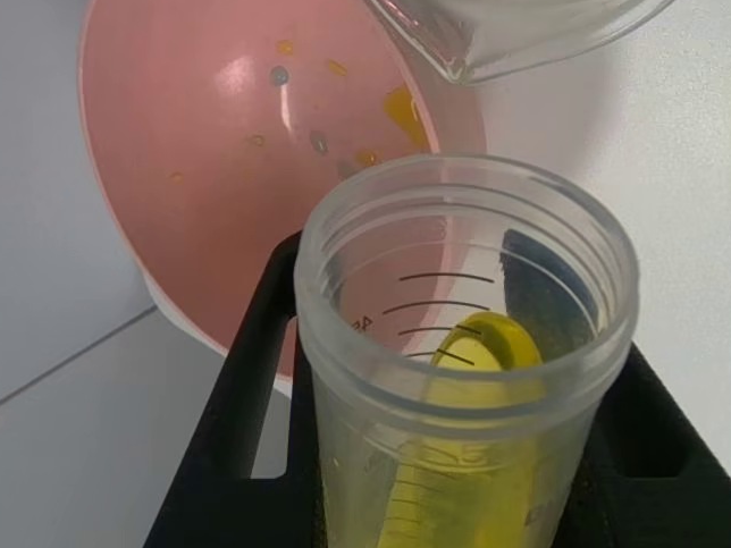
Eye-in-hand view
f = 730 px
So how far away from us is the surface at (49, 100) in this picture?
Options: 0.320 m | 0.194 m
0.320 m
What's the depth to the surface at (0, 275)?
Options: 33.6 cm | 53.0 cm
33.6 cm
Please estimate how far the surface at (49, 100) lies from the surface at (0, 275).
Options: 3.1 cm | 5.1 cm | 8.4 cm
8.4 cm
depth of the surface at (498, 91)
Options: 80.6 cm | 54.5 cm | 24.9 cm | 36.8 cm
24.9 cm
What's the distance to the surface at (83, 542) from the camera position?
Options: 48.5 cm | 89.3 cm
48.5 cm
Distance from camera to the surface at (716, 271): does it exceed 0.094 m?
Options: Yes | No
Yes
